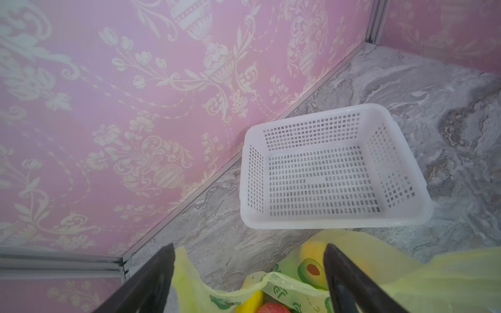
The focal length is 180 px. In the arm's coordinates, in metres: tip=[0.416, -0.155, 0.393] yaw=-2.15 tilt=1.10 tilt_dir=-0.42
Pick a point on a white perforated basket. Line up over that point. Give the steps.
White perforated basket: pixel (325, 223)
Spot straight below the gripper: (296, 276)
Offset right in the image ≈ 0.069 m
Offset up in the image ≈ 0.076 m
Image right, in the arm's axes = (cos(yaw), sin(yaw)) = (cos(-2.15), sin(-2.15)) = (-0.547, -0.837)
Image up, in the arm's axes = (-sin(yaw), cos(yaw)) = (0.837, -0.547)
Move = offset right × image right + offset up × image up = 0.069 × (-0.547, -0.837) + 0.076 × (0.837, -0.547) = (0.026, -0.099) m
Goal = tip + move = (0.416, -0.155) + (0.026, -0.099) = (0.442, -0.254) m
Distance to move = √(0.026² + (-0.099)²) = 0.102 m
Lined up before the move (within 0.02 m)? 0.102 ≥ 0.02, so no
